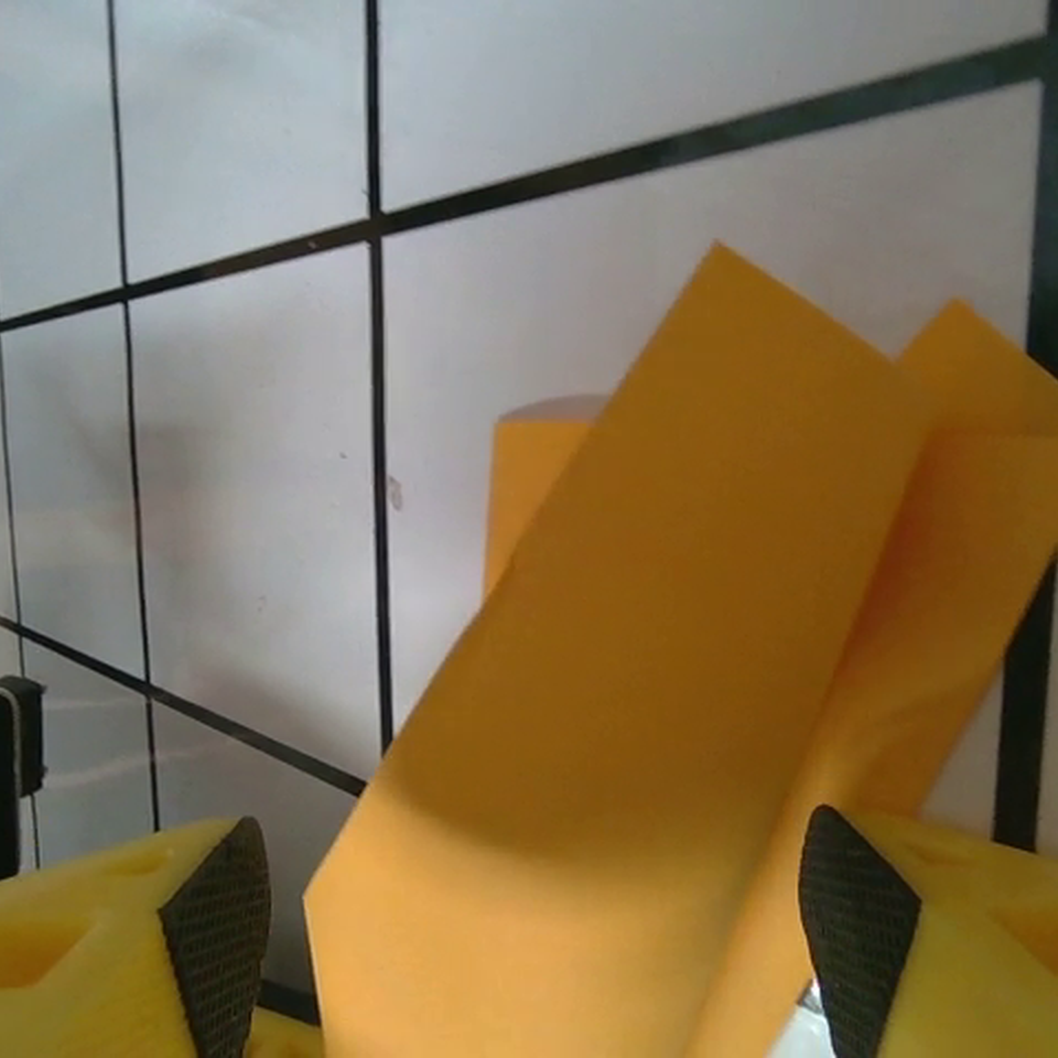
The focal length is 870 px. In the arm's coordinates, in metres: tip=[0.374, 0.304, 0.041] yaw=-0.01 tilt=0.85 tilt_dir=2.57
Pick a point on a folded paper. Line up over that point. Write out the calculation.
Folded paper: at (695, 660)
Spot straight below the gripper: (551, 851)
Error right in the image: about 0.016 m
Error up in the image: about 0.022 m
Image right, in the arm's axes = (cos(yaw), sin(yaw)) = (cos(-0.01), sin(-0.01)) = (1.000, -0.010)
Image up, in the arm's axes = (-sin(yaw), cos(yaw)) = (0.010, 1.000)
Move = error right * image right + error up * image up = 0.016 * (1.000, -0.010) + 0.022 * (0.010, 1.000) = (0.016, 0.022) m
Goal = tip + move = (0.374, 0.304) + (0.016, 0.022) = (0.390, 0.326) m
Length of the move = sqrt(0.016^2 + 0.022^2) = 0.027 m
Already lined up (within 0.02 m)? 0.027 >= 0.02, so no
